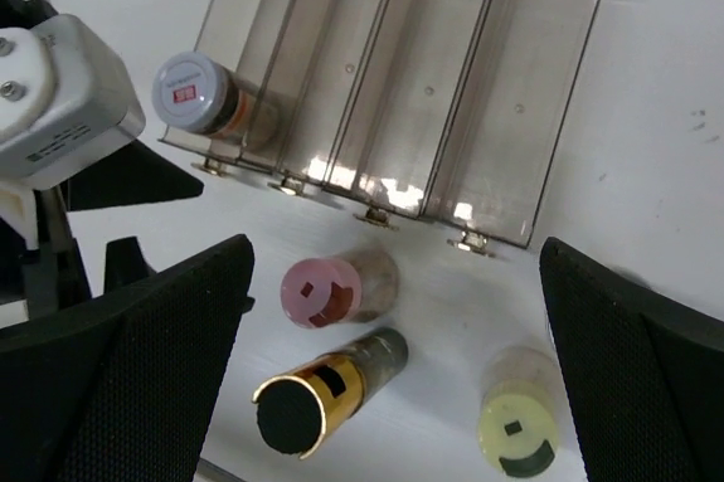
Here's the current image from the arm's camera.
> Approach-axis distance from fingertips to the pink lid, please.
About 71 millimetres.
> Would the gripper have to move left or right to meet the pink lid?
Left.
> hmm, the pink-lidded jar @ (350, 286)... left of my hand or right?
Left.
